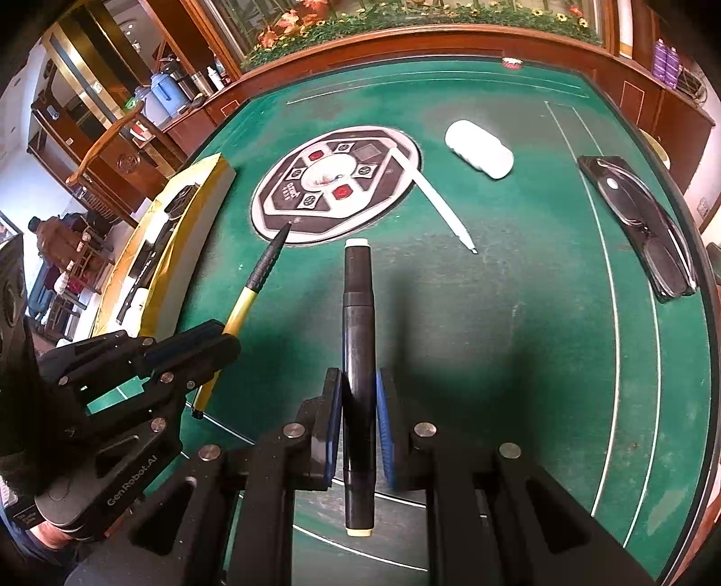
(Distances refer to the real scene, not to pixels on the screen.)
dist the point at 481,312 to the point at 255,121:
55 centimetres
dist the point at 354,389 to the point at 265,347:
11 centimetres
dist the point at 358,169 to the point at 590,374:
27 centimetres
camera range to the point at 354,389:
11 centimetres
range to the point at 481,312:
16 centimetres
the point at 358,169 camera depth:
26 centimetres
